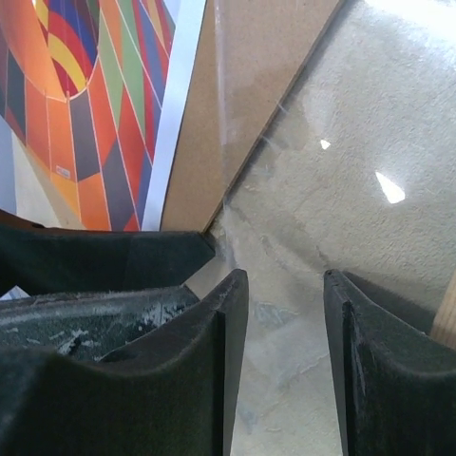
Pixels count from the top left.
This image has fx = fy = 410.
Measured at the fingertips, my distance to the brown hardboard backing at pixel (270, 30) is 3.4 inches.
